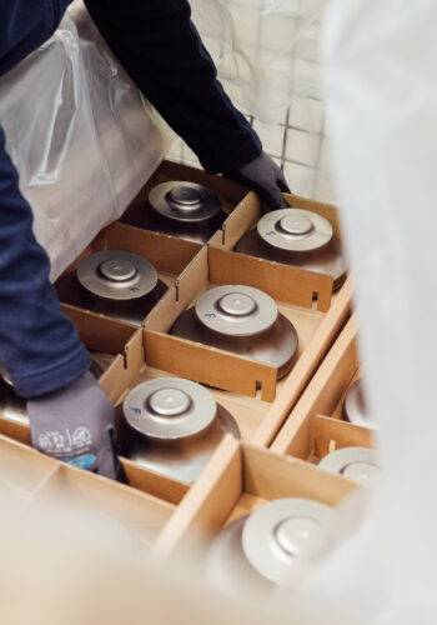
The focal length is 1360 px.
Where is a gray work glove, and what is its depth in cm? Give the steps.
Location: (76, 426)
Endpoints: (48, 394), (119, 476)
Apparent span = √((119 - 48)² + (476 - 394)²) = 108 px
Actual span ≈ 13.6 cm
Distance = focal length · actual span / apparent span = 1360 · 13.6 / 108 = 171.3 cm
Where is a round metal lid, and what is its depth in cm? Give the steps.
Location: (169, 408)
Endpoints: (122, 408), (216, 409)
Apparent span = √((216 - 122)² + (409 - 408)²) = 94 px
Actual span ≈ 12.4 cm
Distance = focal length · actual span / apparent span = 1360 · 12.4 / 94 = 179.4 cm
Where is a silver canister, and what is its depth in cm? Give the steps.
Location: (269, 545)
Endpoints: (207, 580), (332, 510)
Apparent span = √((332 - 207)² + (580 - 510)²) = 143 px
Actual span ≈ 15.7 cm
Distance = focal length · actual span / apparent span = 1360 · 15.7 / 143 = 149.3 cm
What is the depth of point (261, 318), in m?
1.988
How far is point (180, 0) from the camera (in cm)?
201.4
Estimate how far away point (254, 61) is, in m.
2.290
